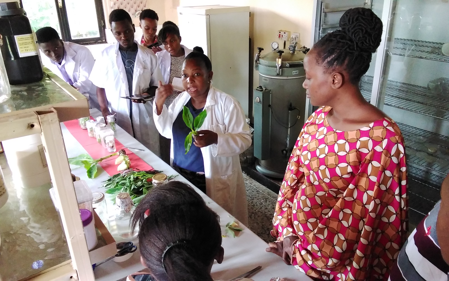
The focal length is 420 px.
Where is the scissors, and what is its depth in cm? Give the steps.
Position in the image: (121, 251)
Edge pixels: (93, 267), (134, 244)
Size in pixels = sqrt((134 - 93)^2 + (267 - 244)^2) = 47 px
Actual size ≈ 14.1 cm
Distance from the camera = focal length * actual size / size in pixels = 420 * 14.1 / 47 = 126.0 cm
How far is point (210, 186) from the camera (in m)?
1.822
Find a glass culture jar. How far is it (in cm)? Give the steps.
Position in the image: (124, 217)
Edge pixels: (122, 192), (127, 240)
Size in pixels = sqrt((127 - 122)^2 + (240 - 192)^2) = 48 px
Actual size ≈ 16.4 cm
Distance from the camera = focal length * actual size / size in pixels = 420 * 16.4 / 48 = 143.5 cm
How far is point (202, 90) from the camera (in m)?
1.819
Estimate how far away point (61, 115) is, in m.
0.800
